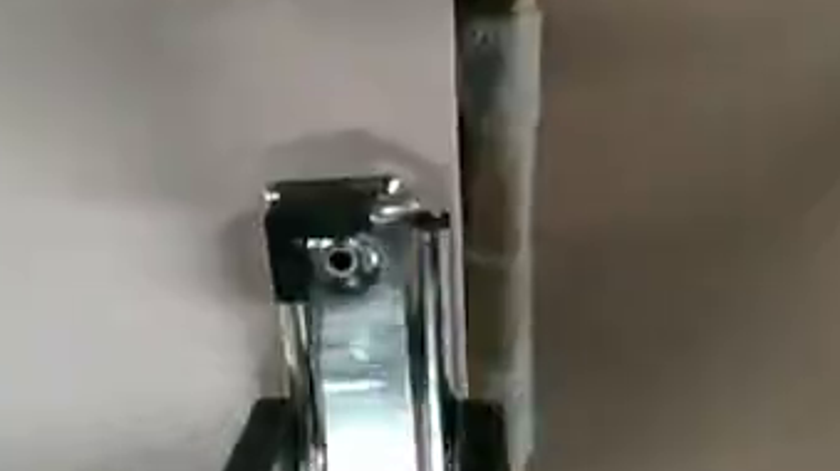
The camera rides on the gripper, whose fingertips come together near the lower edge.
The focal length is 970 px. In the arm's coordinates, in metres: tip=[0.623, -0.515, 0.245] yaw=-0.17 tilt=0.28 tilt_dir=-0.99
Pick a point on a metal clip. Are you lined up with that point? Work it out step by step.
Metal clip: at (360, 256)
Spot straight below the gripper: (382, 452)
Offset right in the image: about -0.003 m
Offset up in the image: about 0.035 m
Image right, in the arm's axes = (cos(yaw), sin(yaw)) = (cos(-0.17), sin(-0.17)) = (0.986, -0.169)
Image up, in the arm's axes = (-sin(yaw), cos(yaw)) = (0.169, 0.986)
Move = offset right * image right + offset up * image up = -0.003 * (0.986, -0.169) + 0.035 * (0.169, 0.986) = (0.003, 0.035) m
Target = tip + move = (0.623, -0.515) + (0.003, 0.035) = (0.626, -0.480) m
Length of the move = sqrt(0.003^2 + 0.035^2) = 0.035 m
Lined up (within 0.02 m)? 0.035 >= 0.02, so no
